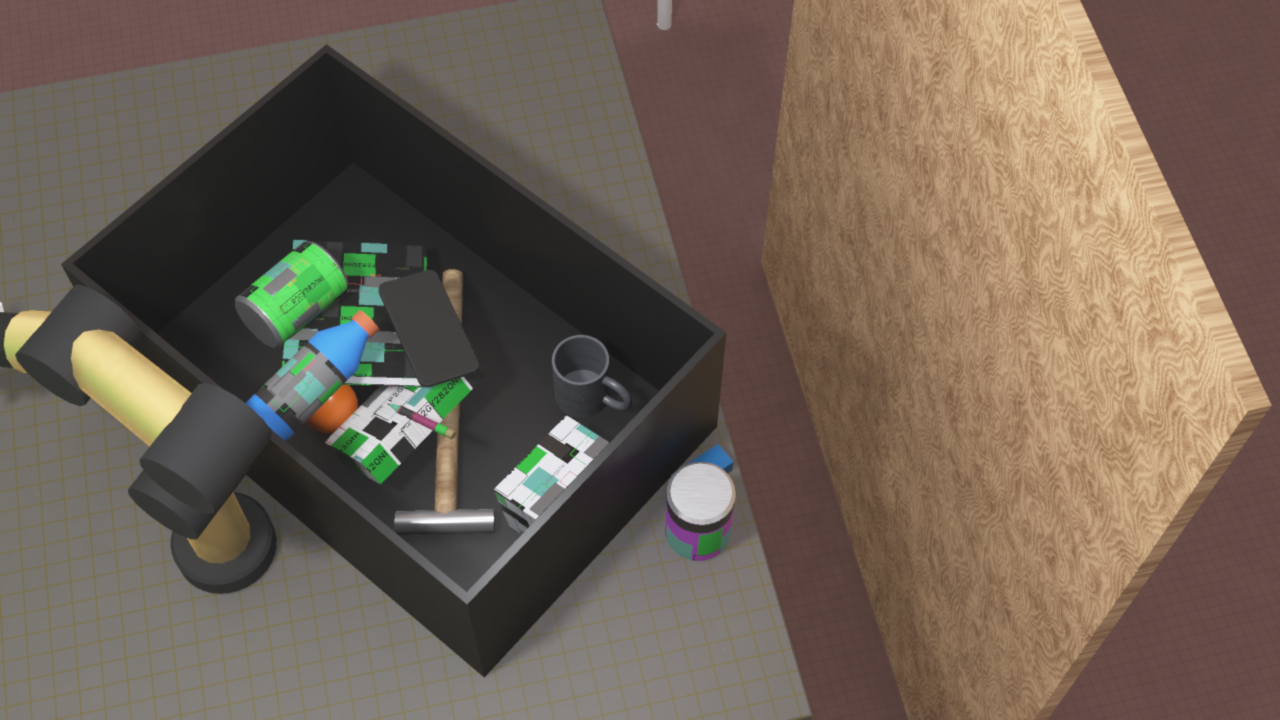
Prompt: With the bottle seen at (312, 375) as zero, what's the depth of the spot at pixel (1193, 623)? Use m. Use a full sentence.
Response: The difference in camera distance, the spot at pixel (1193, 623) minus the bottle seen at (312, 375), is 0.92 metres.

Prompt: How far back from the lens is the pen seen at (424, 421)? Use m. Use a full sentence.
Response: The distance from the camera to the pen seen at (424, 421) is 1.86 metres.

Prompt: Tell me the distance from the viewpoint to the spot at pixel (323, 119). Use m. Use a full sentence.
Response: Looking through the camera, the spot at pixel (323, 119) is about 2.04 metres away.

